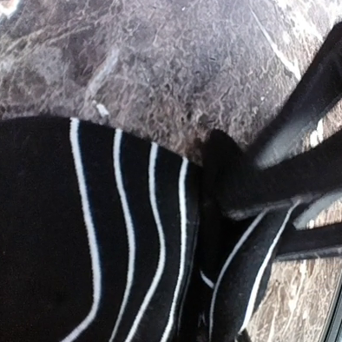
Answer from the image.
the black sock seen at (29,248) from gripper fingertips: 6.6cm.
